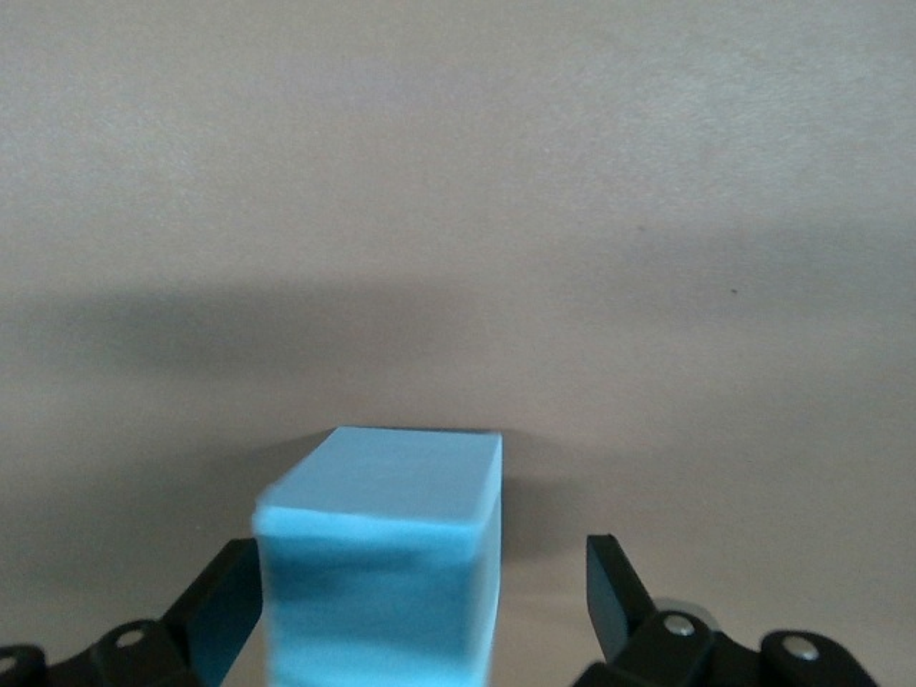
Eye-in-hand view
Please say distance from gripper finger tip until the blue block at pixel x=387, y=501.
About 1.4 in.
